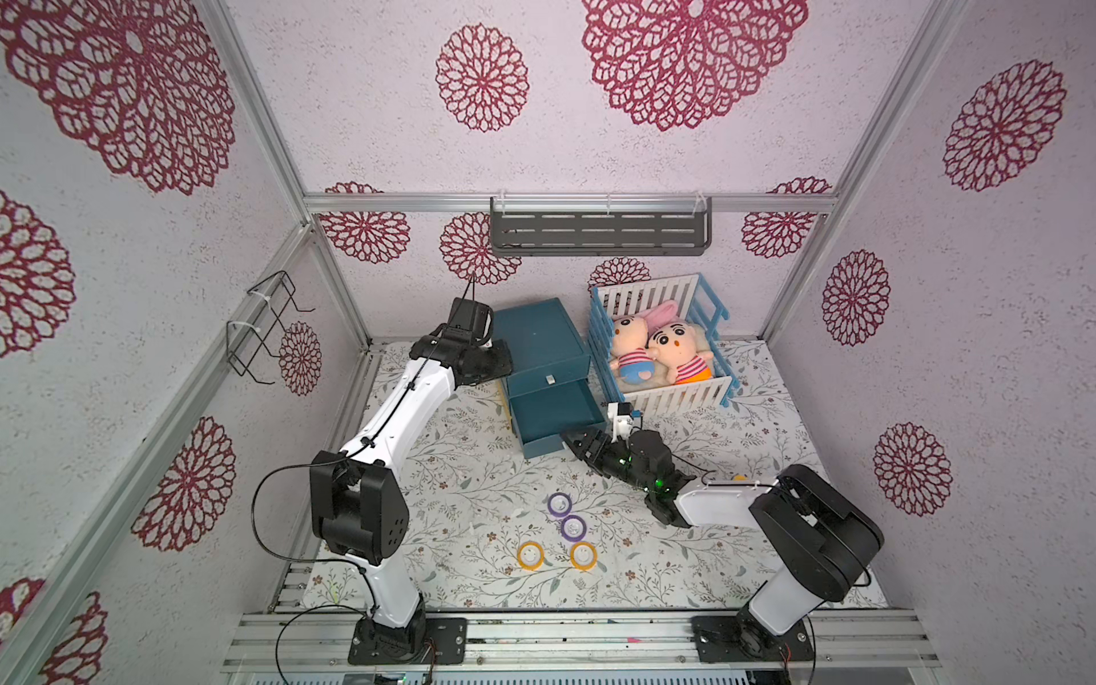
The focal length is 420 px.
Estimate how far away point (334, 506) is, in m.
0.48
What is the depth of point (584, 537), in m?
0.88
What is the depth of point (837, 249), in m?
1.00
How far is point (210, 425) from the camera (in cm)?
71.4
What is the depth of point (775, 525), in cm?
48.6
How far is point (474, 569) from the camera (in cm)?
84.3
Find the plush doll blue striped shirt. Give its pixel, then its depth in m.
(637, 367), 1.038 m
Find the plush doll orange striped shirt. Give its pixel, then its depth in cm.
(675, 345), 102.0 cm
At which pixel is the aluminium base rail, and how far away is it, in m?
(640, 640), 0.768 m
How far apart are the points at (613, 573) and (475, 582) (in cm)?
26.9
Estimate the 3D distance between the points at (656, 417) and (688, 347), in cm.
18.9
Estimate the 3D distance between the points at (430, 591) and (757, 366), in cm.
99.5
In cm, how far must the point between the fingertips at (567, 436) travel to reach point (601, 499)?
17.2
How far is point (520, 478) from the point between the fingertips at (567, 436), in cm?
17.3
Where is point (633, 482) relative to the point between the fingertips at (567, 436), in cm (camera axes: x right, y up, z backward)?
11.2, -6.6, 11.6
